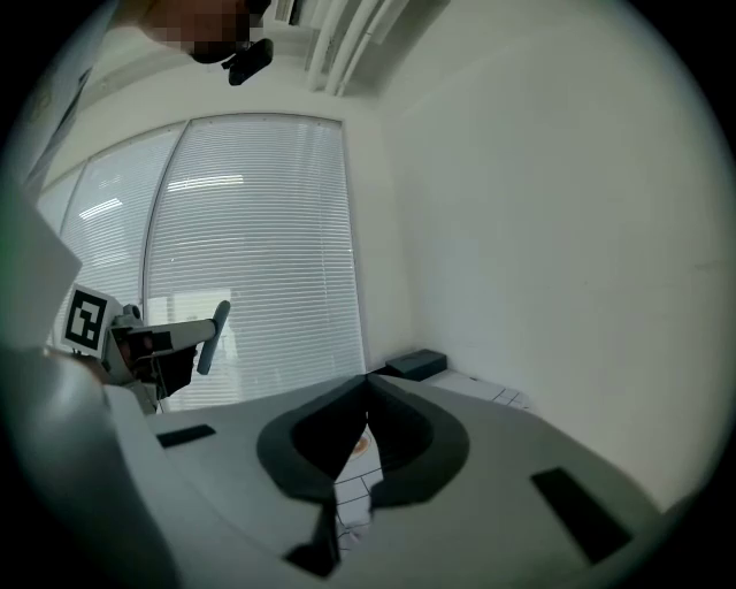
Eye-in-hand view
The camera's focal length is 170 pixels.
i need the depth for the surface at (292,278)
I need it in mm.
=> 763mm.
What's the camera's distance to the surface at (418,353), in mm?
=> 776mm.
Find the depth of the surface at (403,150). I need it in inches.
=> 33.1in.
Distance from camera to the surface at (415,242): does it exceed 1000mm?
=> Nope.
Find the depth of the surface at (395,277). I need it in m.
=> 0.912m.
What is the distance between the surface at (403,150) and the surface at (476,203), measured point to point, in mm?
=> 637mm.
